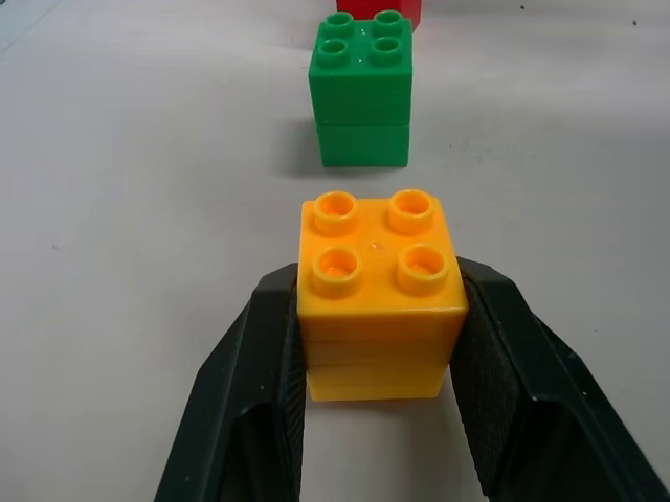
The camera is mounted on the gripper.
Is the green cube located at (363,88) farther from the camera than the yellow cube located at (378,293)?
yep
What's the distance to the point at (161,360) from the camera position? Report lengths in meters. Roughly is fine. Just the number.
0.11
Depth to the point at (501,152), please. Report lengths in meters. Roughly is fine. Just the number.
0.15
